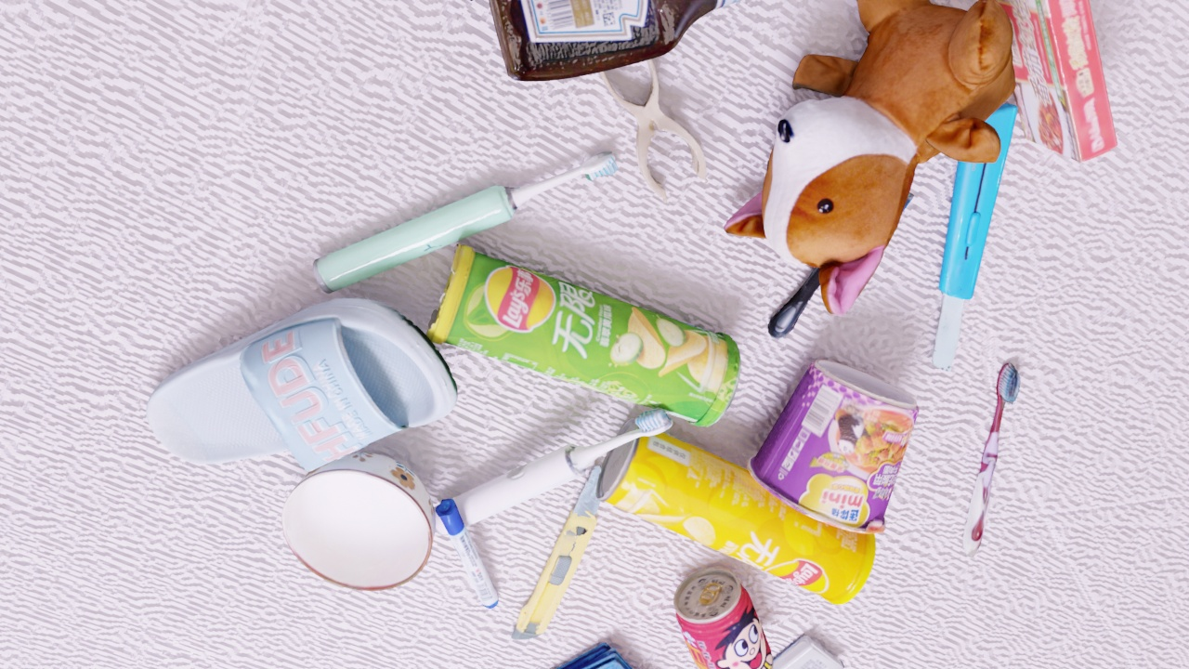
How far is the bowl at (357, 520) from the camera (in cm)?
65.8
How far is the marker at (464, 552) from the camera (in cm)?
68.9
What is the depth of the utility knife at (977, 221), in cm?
62.8
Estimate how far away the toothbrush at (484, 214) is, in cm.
58.8
